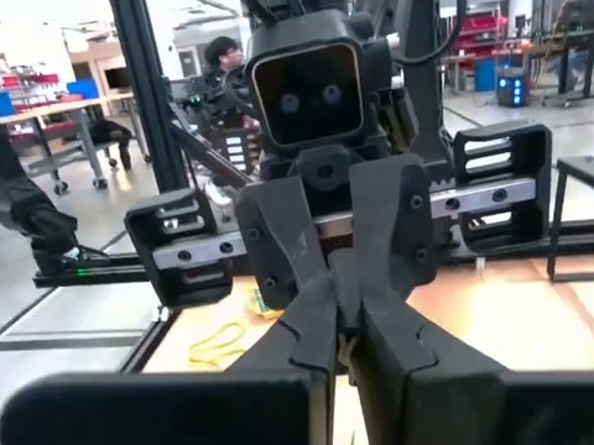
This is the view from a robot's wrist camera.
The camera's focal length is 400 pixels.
| camera depth of pixel column 141, row 35 | 0.5 metres |
| depth to pixel column 542, row 258 | 0.5 metres |
| depth of pixel column 43, row 20 | 4.1 metres |
| pixel column 93, row 27 distance from lens | 4.5 metres |
| pixel column 89, row 202 z distance from camera | 4.1 metres |
| depth at pixel column 26, row 343 | 2.1 metres |
